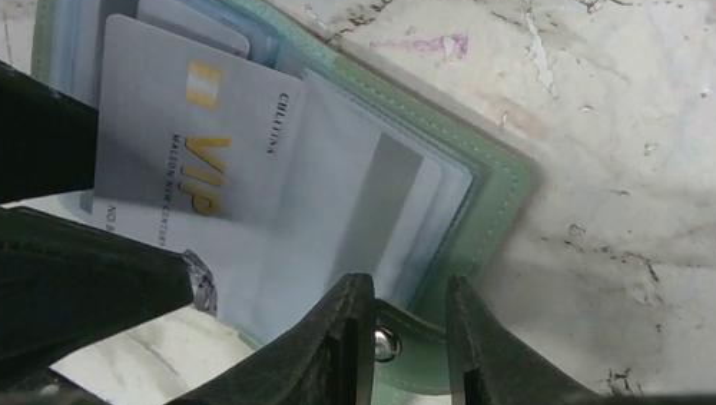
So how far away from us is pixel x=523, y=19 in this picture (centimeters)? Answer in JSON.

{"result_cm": 13.9}

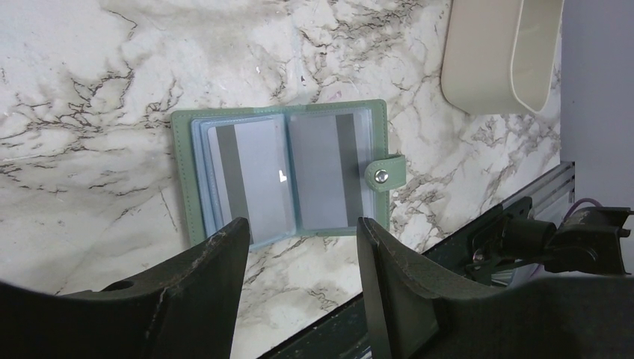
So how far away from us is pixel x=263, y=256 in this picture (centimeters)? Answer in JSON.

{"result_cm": 25.3}

